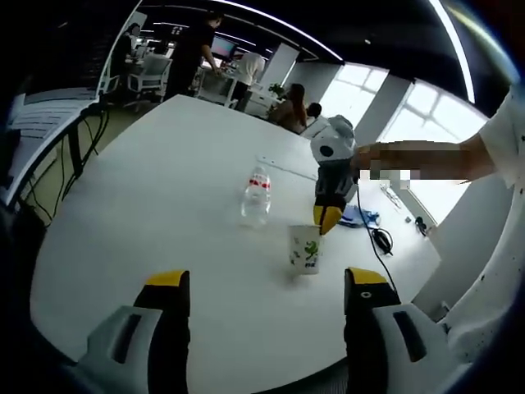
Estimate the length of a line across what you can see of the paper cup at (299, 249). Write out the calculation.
Physical size ≈ 5.0 cm
Edges: (289, 249), (320, 249)
Size in the image = 320 − 289 = 31 px
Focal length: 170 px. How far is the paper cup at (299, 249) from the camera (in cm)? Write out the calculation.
Depth = focal length × physical size ÷ size in the image = 170 × 5.0 ÷ 31 = 27.4 cm
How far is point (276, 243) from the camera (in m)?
0.33
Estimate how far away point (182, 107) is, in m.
0.66
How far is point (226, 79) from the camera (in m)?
1.99
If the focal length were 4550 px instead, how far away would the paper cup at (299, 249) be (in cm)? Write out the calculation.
Depth = focal length × physical size ÷ size in the image = 4550 × 5.0 ÷ 31 = 733.9 cm
